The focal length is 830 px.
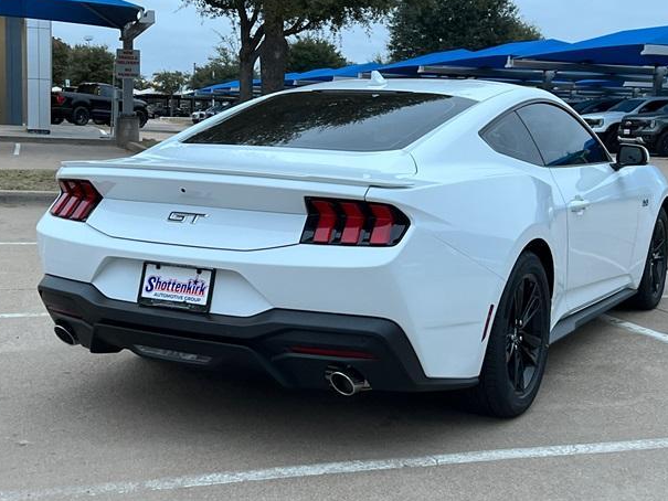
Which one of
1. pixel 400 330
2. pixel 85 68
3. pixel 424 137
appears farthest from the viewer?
pixel 85 68

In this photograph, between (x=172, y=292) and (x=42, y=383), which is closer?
(x=172, y=292)

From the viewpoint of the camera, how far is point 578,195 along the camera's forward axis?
4.51m

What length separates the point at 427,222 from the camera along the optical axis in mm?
3185

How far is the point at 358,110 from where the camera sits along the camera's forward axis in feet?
13.8

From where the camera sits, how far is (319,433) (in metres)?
3.74

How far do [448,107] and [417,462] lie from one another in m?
1.75

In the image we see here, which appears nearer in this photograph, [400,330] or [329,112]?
[400,330]

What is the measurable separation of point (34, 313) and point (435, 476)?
3.39 m

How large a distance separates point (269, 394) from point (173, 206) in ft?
3.99

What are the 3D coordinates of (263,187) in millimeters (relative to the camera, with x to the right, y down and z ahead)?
(-278, -250, 3259)

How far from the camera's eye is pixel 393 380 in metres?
3.23

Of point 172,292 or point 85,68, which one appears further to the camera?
point 85,68

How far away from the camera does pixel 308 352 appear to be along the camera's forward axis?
3176mm

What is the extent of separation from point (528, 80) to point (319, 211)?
3893 centimetres

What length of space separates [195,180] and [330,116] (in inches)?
40.8

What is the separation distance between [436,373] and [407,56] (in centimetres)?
5258

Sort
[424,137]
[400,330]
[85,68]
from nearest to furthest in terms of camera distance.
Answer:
[400,330]
[424,137]
[85,68]

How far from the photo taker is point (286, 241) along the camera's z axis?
3208 mm

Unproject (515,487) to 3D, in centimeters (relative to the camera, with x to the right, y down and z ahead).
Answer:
(71, 93, 324)

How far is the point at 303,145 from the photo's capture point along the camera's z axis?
12.5 feet

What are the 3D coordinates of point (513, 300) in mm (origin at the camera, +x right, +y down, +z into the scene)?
(819, 229, 3760)

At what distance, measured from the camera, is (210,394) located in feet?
13.7
